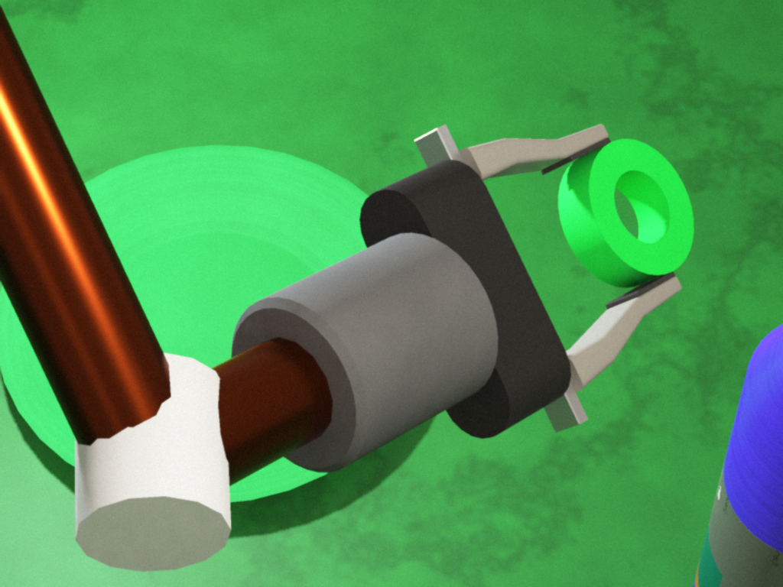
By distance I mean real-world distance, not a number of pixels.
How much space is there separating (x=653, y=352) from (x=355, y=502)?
19.6cm

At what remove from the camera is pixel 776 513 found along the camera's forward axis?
1.072 meters

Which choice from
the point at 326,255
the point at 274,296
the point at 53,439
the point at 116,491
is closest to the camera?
the point at 116,491

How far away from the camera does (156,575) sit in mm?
1258

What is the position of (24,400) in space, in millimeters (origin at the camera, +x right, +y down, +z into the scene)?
(-202, 59, 1295)

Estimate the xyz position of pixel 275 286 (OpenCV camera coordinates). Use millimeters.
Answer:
(-67, -4, 1361)

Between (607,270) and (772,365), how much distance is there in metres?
0.108

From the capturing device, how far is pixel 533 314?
0.916 metres

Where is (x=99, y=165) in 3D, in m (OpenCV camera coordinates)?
(-0.175, -0.077, 1.414)

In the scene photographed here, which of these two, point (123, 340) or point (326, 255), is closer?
point (123, 340)

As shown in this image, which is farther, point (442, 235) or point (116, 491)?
point (442, 235)

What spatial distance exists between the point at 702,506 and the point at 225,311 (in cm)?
29.2

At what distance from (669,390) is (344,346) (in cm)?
52.6

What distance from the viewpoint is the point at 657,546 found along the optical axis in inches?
50.04

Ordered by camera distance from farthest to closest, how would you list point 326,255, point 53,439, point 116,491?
point 326,255, point 53,439, point 116,491

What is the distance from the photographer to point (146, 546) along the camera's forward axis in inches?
31.44

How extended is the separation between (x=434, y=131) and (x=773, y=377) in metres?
0.211

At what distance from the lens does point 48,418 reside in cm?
129.1

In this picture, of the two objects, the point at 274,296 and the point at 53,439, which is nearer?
the point at 274,296

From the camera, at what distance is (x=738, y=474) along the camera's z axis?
108.7 cm

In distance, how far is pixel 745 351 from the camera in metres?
1.344

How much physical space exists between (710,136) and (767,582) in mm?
389

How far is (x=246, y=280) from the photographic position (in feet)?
4.471
